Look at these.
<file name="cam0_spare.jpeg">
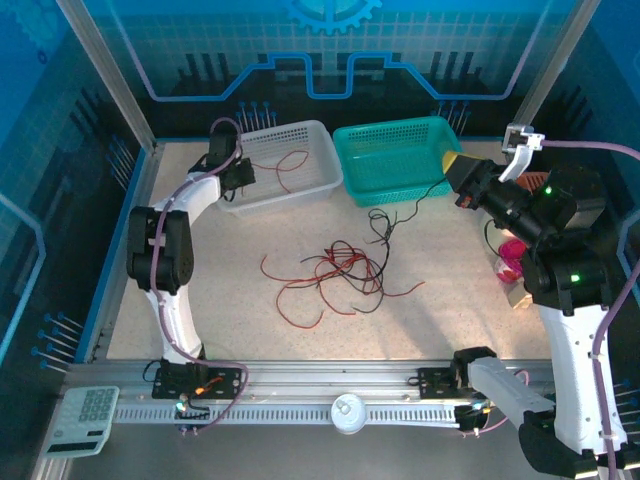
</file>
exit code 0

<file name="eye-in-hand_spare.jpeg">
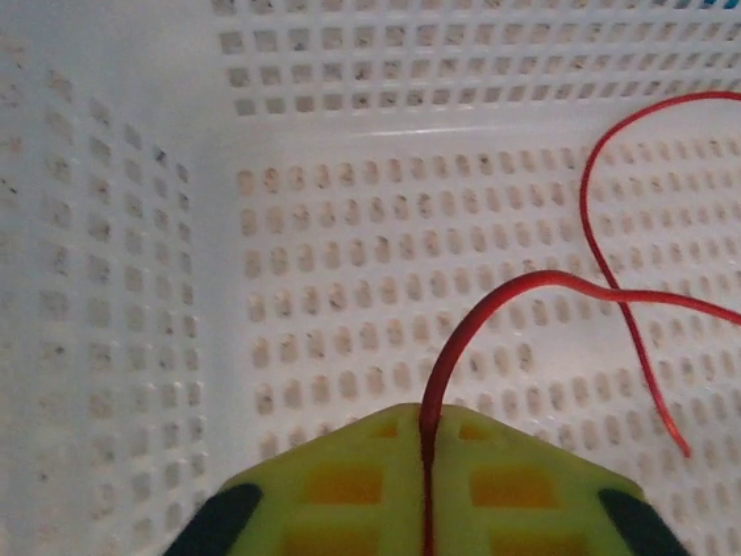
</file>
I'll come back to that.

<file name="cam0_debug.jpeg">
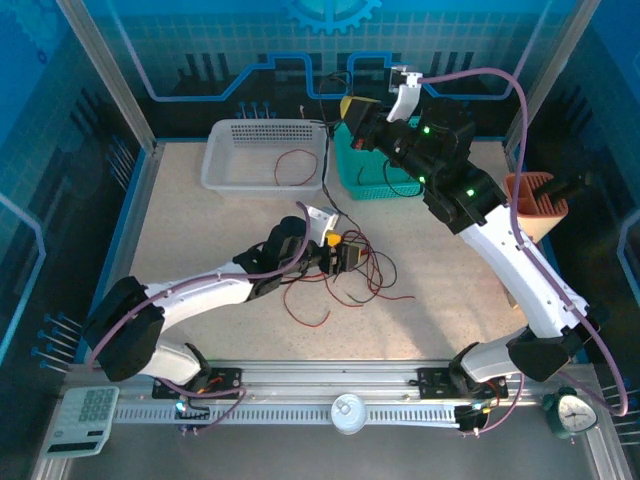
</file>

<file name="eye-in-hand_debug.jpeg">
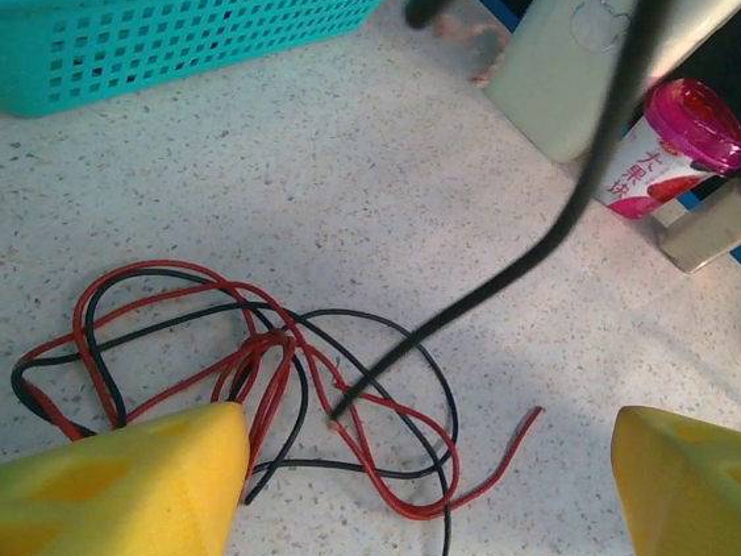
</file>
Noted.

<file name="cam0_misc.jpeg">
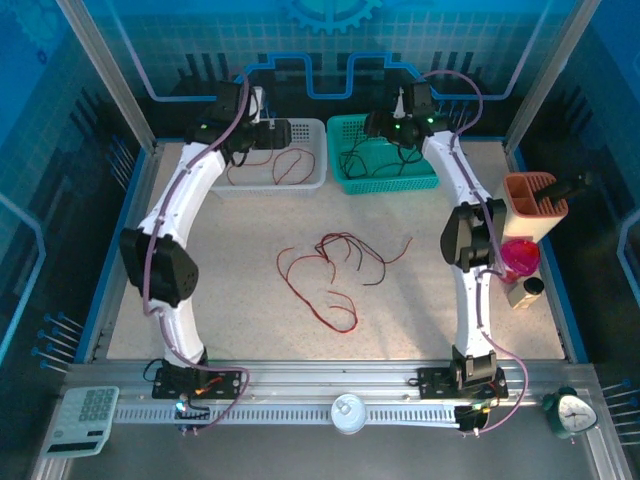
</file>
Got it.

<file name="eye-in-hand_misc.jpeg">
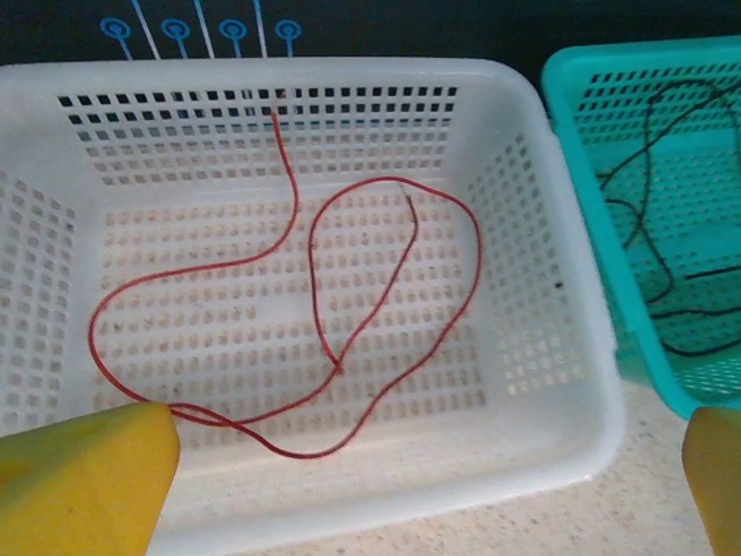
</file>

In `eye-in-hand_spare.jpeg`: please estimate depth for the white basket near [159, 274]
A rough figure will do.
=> 15 cm.
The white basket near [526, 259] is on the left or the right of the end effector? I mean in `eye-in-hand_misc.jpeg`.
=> Right.
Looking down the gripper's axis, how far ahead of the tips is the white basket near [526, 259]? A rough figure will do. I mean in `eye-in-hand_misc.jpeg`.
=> 23 cm.
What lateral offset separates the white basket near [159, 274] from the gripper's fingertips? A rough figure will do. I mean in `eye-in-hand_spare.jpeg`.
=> 8 cm left.
